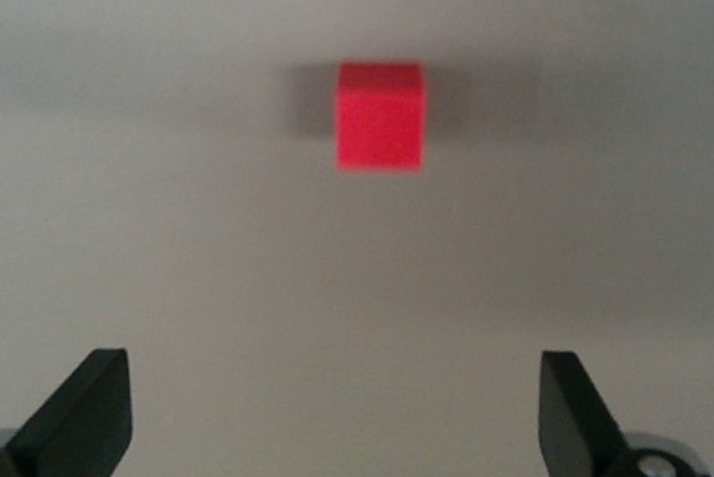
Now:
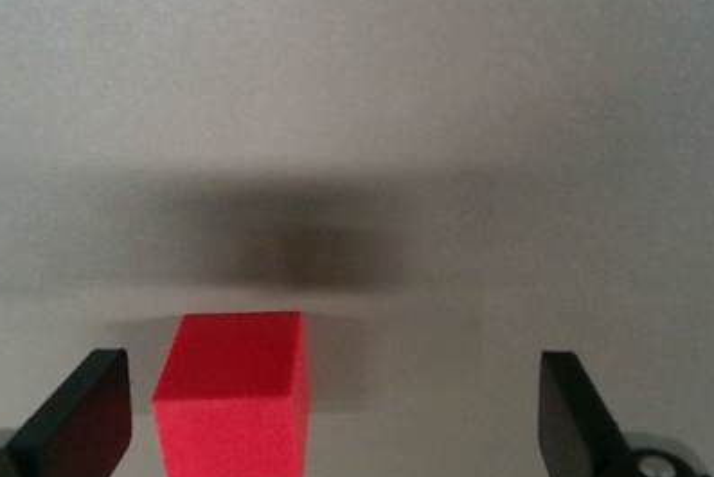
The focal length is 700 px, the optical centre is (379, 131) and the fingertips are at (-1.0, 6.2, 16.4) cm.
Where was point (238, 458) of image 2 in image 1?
[382, 136]
